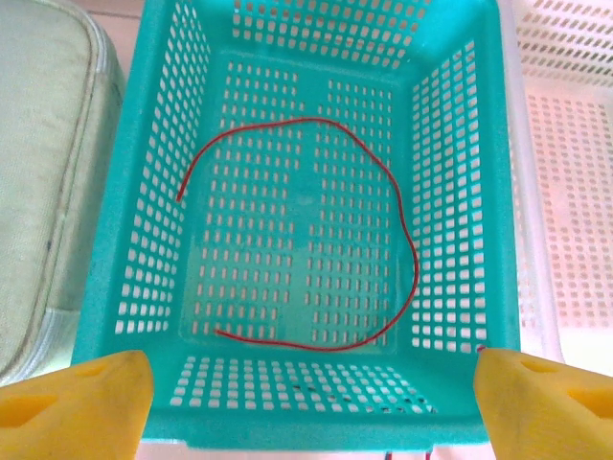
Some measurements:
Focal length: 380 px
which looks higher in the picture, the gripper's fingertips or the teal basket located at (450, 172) The teal basket located at (450, 172).
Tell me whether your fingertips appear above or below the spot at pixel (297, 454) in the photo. Above.
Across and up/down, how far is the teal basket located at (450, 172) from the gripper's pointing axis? Right: 0.115 metres; down: 0.020 metres.
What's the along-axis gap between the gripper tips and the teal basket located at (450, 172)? 0.231 metres.
